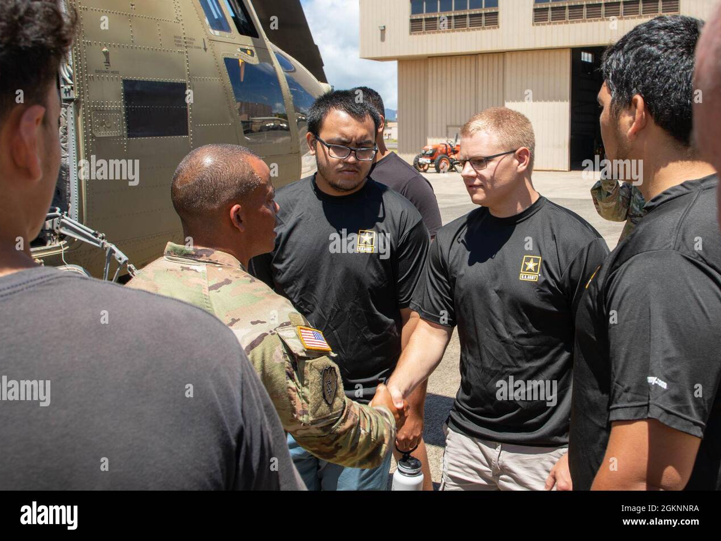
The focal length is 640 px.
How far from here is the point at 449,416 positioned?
3.32m

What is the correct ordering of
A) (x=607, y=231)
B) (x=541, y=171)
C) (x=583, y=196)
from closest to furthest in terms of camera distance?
(x=607, y=231), (x=583, y=196), (x=541, y=171)

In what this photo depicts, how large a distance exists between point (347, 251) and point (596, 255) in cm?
126

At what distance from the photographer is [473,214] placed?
338cm

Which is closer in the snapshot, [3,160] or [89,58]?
[3,160]

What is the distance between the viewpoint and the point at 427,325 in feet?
10.8

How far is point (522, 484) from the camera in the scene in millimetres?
2999

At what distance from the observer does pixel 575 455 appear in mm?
2151

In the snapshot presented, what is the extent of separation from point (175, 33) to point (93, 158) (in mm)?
1605

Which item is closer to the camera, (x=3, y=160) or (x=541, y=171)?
(x=3, y=160)

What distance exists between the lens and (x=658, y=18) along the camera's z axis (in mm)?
2021

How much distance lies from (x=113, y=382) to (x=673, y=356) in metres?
1.36

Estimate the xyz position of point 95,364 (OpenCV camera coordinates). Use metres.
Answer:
(-0.40, 0.14, 0.97)

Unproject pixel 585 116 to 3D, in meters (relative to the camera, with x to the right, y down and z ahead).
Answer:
(14.38, -9.81, 41.11)

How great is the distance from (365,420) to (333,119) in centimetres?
205

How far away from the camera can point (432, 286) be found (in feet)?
10.8

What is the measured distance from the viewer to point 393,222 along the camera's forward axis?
11.6ft

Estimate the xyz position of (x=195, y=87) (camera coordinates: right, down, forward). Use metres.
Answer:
(-1.57, -1.73, 6.11)

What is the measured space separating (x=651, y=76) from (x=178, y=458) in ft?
5.80

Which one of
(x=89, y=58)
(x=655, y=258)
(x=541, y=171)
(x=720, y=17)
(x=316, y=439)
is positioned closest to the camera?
(x=720, y=17)

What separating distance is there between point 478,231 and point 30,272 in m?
2.50

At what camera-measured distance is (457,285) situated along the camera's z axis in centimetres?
315

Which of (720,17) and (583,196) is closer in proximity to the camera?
(720,17)
